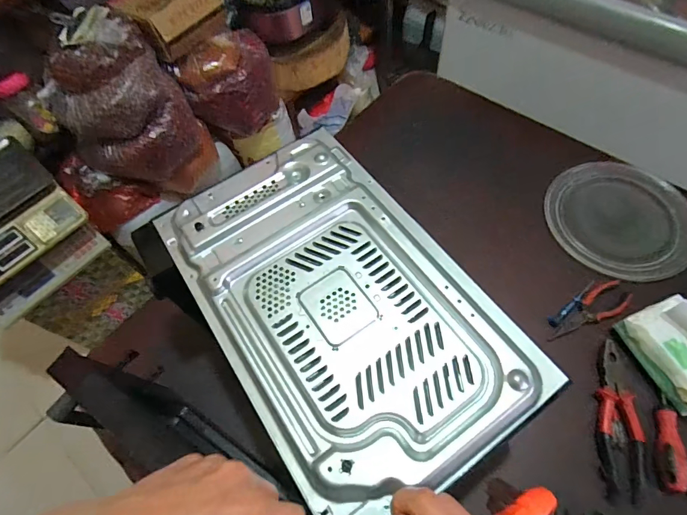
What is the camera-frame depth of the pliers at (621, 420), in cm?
55.6
